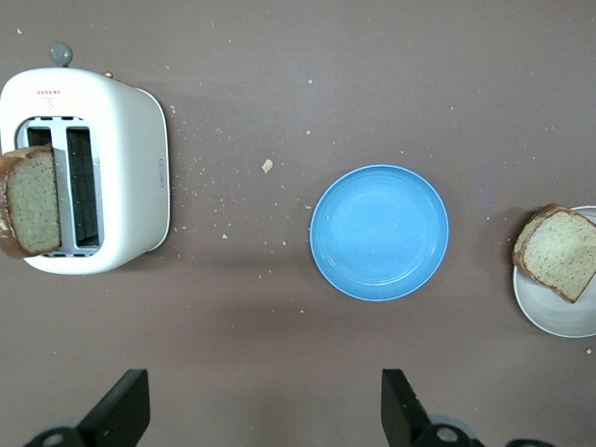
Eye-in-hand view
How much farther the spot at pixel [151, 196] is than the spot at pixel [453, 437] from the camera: 39.0cm.
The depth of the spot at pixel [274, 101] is 55.7cm.
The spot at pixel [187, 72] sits 55.0cm from the camera.
